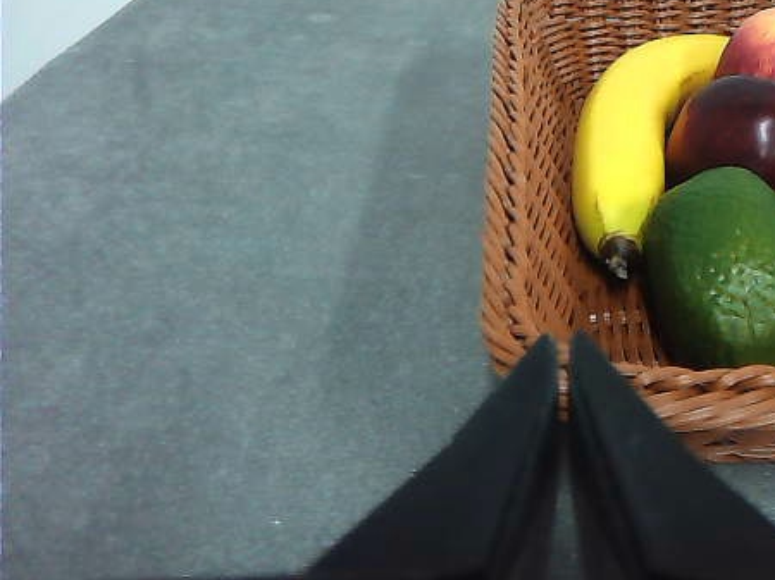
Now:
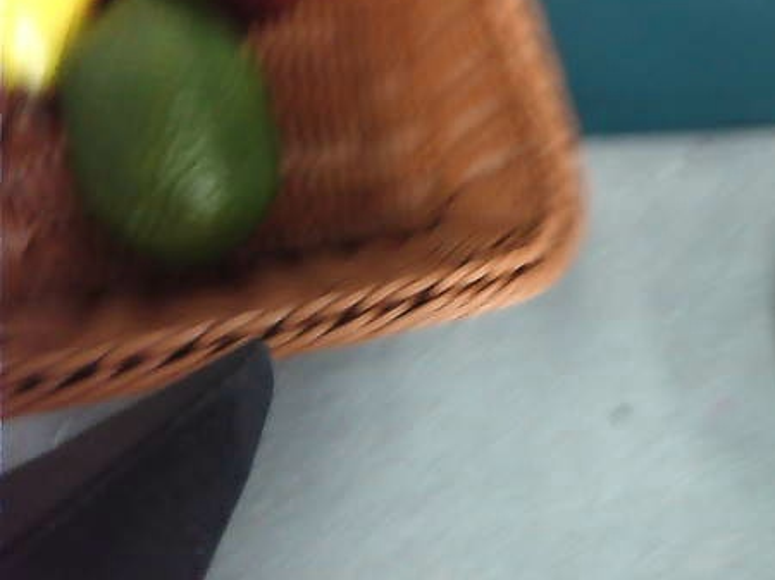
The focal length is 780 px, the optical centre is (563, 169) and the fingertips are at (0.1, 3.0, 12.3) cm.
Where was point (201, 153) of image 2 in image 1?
out of view
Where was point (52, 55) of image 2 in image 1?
[638, 220]
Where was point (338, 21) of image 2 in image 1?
out of view
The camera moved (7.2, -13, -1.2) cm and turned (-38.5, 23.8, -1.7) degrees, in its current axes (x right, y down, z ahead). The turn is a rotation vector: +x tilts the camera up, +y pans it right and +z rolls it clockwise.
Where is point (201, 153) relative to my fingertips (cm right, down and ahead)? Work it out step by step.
Match in image 1: out of view, so can't triangulate
Estimated depth ≈ 22.7 cm
Right of the camera = (x - centre x) × depth / focal length = (201 - 563) × 22.7 / 780 = -10.5 cm
Down from the camera = (y - centre y) × depth / focal length = (153 - 169) × 22.7 / 780 = -0.5 cm
Offset = (right, down, depth) - fingertips = (-10.5, -0.5, 22.7) - (0.1, 3.0, 12.3) = (-10.6, -3.5, 10.4) cm
Is that point where the fingertips would close? no
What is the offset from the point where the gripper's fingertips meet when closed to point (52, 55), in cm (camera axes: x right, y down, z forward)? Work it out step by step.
Match in image 1: (638, 220)
Lens distortion: small
With the camera's turn undone = (638, 220) rotated by (38.5, -23.8, 1.7) degrees = (277, -400)
Shift in y = -400 - 55 = -455 px
Pixels from centre = -400 - 169 = -569 px
Depth = (focal length × move down - pixels from centre × move ahead) / shift = (780 × (-13) - (-569) × (-1.2)) / (-455) = (-10140 - 682.8) / (-455) = -10822.8 / (-455) = 23.8 cm
Right of the camera = (x - centre x) × depth / focal length = (52 - 563) × 23.8 / 780 = -15.6 cm
Down from the camera = (y - centre y) × depth / focal length = (55 - 169) × 23.8 / 780 = -3.5 cm
Offset = (right, down, depth) - fingertips = (-15.6, -3.5, 23.8) - (0.1, 3.0, 12.3) = (-15.7, -6.5, 11.5) cm
Is that point where the fingertips would close? no
